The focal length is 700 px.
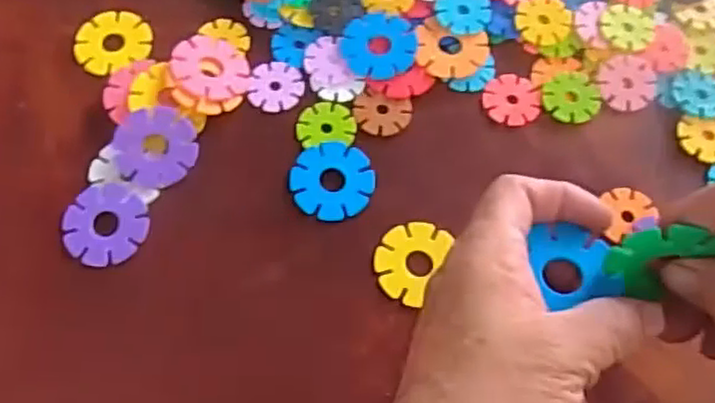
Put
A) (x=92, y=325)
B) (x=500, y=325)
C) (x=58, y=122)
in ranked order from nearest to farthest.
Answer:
(x=500, y=325)
(x=92, y=325)
(x=58, y=122)

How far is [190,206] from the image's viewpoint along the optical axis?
0.36 m

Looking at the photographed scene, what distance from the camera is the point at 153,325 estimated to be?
0.34 m

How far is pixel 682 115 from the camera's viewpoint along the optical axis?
39.4cm

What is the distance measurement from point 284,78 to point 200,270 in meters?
0.12

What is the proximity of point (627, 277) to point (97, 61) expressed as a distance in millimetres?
300

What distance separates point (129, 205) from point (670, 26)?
0.32 metres

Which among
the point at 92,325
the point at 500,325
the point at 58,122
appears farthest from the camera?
the point at 58,122

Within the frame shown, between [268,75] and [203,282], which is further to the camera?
[268,75]

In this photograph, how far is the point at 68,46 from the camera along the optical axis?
0.40 meters

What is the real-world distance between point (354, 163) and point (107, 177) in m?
0.13

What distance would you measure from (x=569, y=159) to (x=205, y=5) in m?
0.23

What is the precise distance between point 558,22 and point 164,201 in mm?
244

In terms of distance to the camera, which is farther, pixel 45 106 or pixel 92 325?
pixel 45 106

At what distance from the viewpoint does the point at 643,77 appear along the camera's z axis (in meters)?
0.40

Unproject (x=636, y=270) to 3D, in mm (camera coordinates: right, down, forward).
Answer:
(101, 25, 262)

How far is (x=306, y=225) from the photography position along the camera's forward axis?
36.4 cm

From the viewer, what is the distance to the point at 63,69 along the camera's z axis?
389 millimetres

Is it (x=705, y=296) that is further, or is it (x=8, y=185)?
(x=8, y=185)

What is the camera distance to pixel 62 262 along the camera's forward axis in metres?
0.35

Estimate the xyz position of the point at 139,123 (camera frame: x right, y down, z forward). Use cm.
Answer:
(-11.7, -4.2, 36.7)

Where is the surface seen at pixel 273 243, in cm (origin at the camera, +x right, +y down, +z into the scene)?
(-4.3, 2.2, 35.9)

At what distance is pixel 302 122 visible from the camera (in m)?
0.39
